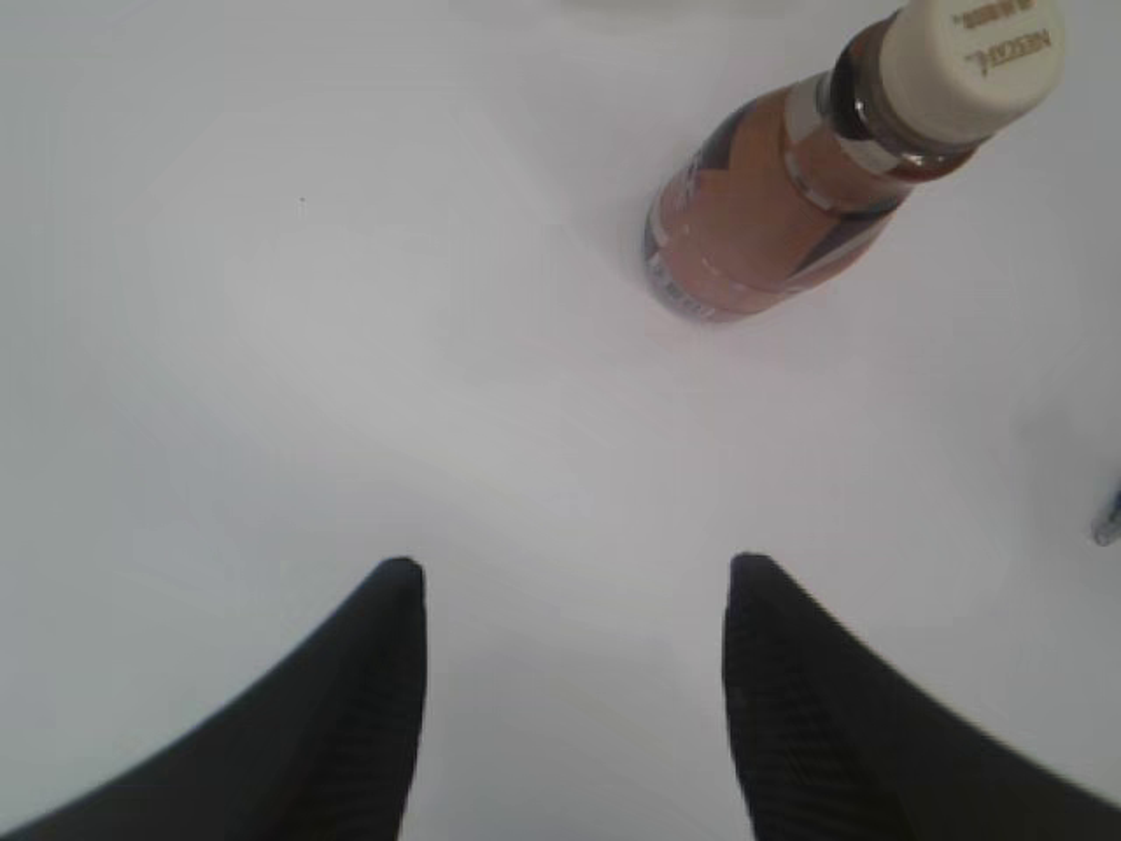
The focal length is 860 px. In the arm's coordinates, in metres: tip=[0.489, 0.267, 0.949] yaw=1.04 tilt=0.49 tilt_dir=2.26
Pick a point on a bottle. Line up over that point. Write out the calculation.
Bottle: at (796, 184)
Spot straight below the gripper: (474, 533)
Gap right in the picture ≈ 0.069 m
Gap up in the picture ≈ 0.092 m
Picture right, in the arm's axes = (cos(yaw), sin(yaw)) = (cos(1.04), sin(1.04)) = (0.506, 0.862)
Picture up, in the arm's axes = (-sin(yaw), cos(yaw)) = (-0.862, 0.506)
Move = gap right × picture right + gap up × picture up = 0.069 × (0.506, 0.862) + 0.092 × (-0.862, 0.506) = (-0.044, 0.106) m
Goal = tip + move = (0.489, 0.267) + (-0.044, 0.106) = (0.445, 0.373) m
Distance to move = √((-0.044)² + 0.106²) = 0.115 m
Lined up already (within 0.02 m)? 0.115 ≥ 0.02, so no
